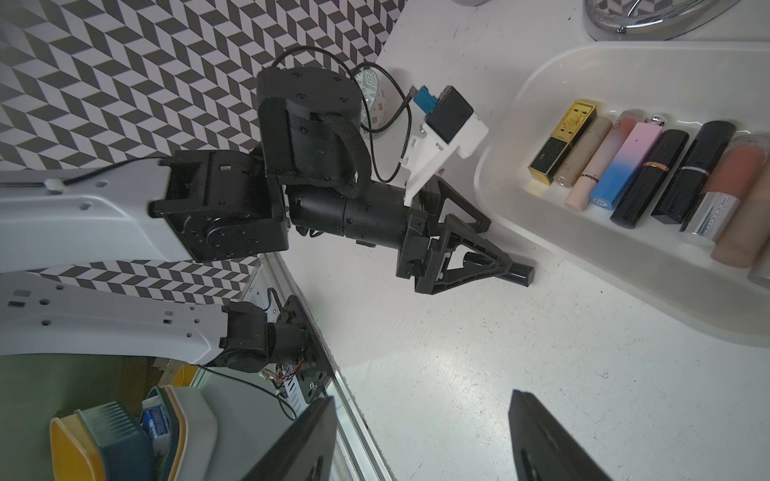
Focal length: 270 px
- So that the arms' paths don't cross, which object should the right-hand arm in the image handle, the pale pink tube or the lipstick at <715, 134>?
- The lipstick
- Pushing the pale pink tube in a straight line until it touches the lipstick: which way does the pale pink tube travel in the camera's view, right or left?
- Right
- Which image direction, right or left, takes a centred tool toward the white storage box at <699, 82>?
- Right
